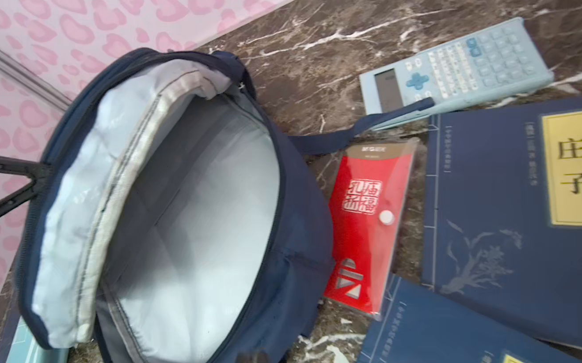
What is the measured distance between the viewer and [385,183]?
33.7cm

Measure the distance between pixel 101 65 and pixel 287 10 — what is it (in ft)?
1.611

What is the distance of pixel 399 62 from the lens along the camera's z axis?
379 mm

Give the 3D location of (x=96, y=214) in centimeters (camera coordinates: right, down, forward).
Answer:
(-13.8, 2.2, 19.3)

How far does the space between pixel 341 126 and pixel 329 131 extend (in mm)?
15

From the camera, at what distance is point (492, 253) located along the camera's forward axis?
277 millimetres

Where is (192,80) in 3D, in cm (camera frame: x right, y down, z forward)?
(-7.8, -7.4, 22.2)

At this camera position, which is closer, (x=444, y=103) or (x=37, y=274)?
(x=37, y=274)

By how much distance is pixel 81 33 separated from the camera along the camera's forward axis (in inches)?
23.67

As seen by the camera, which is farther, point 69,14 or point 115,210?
point 69,14

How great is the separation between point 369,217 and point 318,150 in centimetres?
10.3

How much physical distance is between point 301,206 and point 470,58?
0.254m

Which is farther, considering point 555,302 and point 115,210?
point 555,302

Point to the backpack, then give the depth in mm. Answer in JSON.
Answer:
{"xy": [296, 229], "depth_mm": 236}

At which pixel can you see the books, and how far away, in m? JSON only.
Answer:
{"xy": [516, 229], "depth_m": 0.277}

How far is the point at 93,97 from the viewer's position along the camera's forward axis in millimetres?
206

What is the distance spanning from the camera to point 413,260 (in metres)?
0.308

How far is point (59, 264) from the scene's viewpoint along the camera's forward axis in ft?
0.634

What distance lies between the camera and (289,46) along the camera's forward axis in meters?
0.490
